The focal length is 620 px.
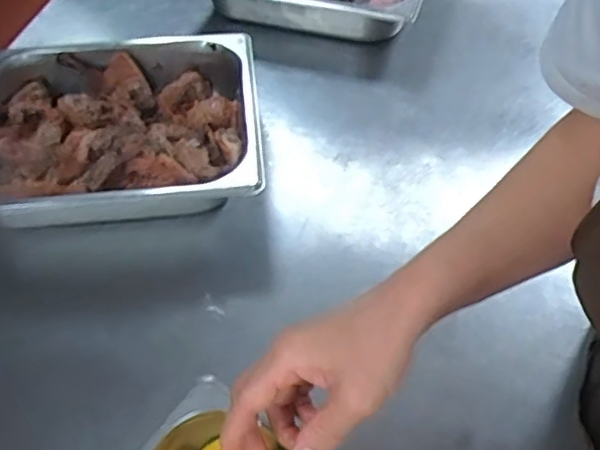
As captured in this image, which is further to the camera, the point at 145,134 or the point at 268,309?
the point at 145,134

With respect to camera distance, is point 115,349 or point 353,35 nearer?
point 115,349

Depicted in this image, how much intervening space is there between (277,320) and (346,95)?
32.2 centimetres

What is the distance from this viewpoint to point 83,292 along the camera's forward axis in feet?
1.96

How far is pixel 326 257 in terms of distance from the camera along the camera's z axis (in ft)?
1.98

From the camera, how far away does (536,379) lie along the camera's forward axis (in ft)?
1.71

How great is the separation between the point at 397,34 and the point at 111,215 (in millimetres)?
452

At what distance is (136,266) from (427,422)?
30.8cm

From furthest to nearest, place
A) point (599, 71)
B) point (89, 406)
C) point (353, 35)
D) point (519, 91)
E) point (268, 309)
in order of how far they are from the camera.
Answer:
point (353, 35), point (519, 91), point (268, 309), point (89, 406), point (599, 71)

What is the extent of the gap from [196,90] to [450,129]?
302 mm

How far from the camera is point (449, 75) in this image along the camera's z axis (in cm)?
78.8

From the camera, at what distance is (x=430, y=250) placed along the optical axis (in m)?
0.38

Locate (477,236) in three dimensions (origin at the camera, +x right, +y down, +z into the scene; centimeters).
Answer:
(10.7, 0.7, 37.6)

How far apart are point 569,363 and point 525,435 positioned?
78mm

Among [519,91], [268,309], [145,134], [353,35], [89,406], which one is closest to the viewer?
[89,406]

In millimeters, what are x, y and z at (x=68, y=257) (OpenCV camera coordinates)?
(-233, 33, 617)

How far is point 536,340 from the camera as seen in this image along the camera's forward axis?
54.1cm

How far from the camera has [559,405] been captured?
0.51 metres

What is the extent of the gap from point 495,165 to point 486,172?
0.01m

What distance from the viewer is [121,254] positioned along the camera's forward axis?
616mm

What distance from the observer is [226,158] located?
2.068 ft

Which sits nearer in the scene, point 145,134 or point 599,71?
point 599,71

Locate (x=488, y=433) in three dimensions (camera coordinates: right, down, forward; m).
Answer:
(0.151, 0.167, 0.496)
